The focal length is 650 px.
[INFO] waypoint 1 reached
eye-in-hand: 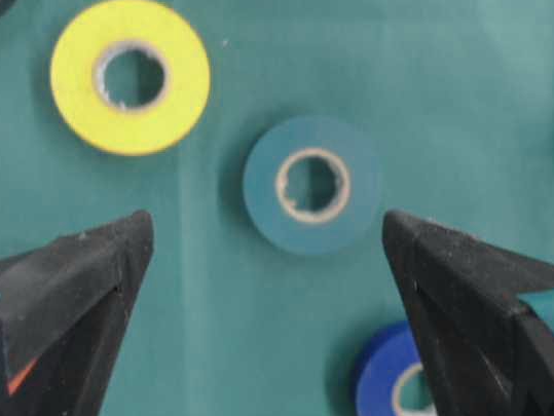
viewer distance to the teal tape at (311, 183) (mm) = 351
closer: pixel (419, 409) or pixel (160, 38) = pixel (160, 38)
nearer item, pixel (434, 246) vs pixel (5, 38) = pixel (434, 246)
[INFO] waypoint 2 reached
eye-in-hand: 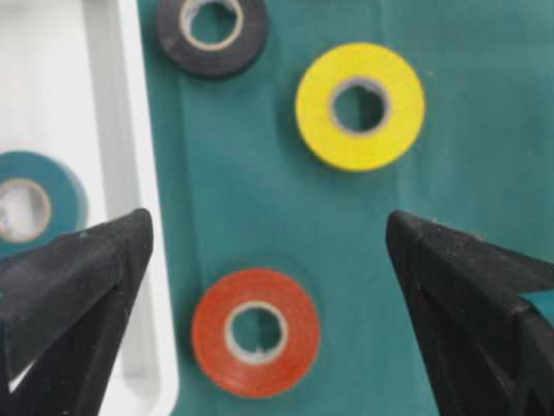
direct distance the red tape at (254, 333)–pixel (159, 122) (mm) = 145
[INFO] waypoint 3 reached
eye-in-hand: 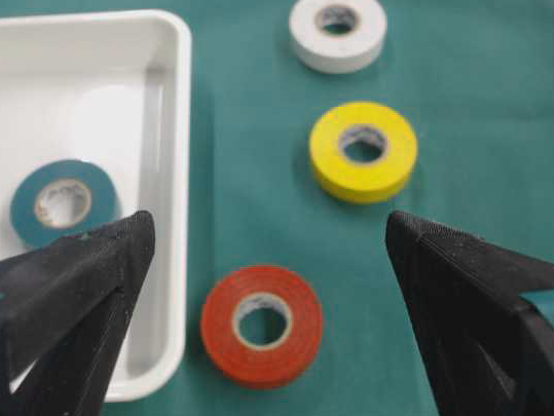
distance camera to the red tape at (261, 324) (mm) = 413
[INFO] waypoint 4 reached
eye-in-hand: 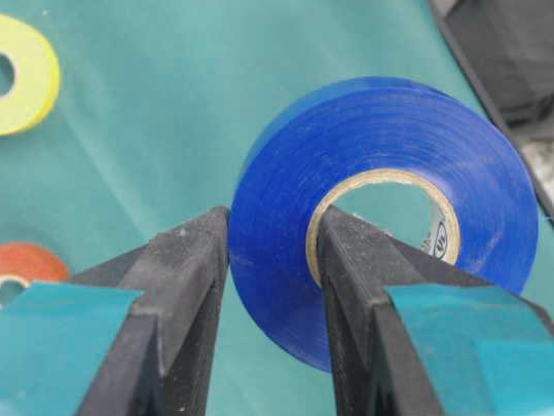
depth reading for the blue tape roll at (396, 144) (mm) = 143
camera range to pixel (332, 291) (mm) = 132
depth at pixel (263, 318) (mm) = 159
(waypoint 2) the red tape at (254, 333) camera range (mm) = 402
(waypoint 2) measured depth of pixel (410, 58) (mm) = 406
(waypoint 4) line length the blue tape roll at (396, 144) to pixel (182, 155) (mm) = 301
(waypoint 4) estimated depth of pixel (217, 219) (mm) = 152
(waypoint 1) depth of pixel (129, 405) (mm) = 346
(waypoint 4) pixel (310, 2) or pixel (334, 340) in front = pixel (334, 340)
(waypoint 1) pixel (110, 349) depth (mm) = 137
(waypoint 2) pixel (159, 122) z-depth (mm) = 410
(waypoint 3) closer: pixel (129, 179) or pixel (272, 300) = pixel (272, 300)
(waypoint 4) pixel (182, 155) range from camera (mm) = 430
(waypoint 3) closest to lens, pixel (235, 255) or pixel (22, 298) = pixel (22, 298)
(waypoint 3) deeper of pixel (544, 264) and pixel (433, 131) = pixel (433, 131)
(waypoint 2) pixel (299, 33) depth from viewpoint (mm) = 409
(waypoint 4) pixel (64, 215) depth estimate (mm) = 435
